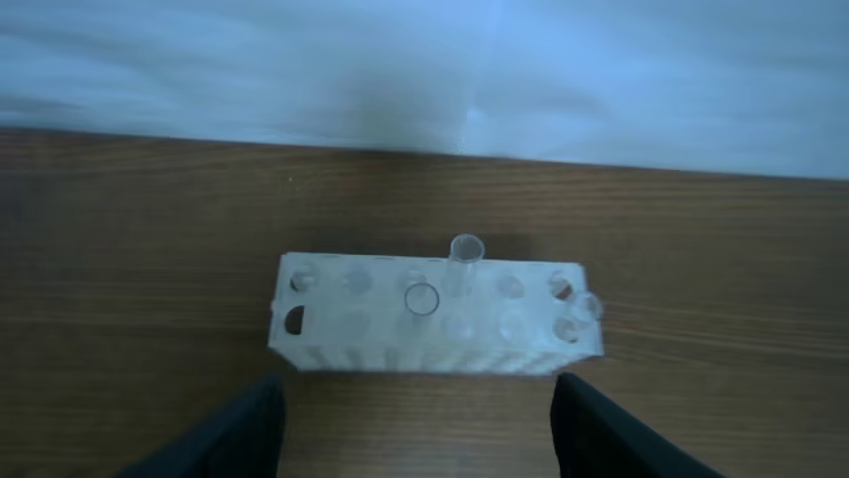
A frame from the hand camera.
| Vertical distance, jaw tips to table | 0.220 m |
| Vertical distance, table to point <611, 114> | 0.066 m |
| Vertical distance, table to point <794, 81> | 0.112 m |
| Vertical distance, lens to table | 0.323 m |
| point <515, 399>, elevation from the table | 0.000 m |
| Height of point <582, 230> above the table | 0.000 m |
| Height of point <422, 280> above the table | 0.092 m |
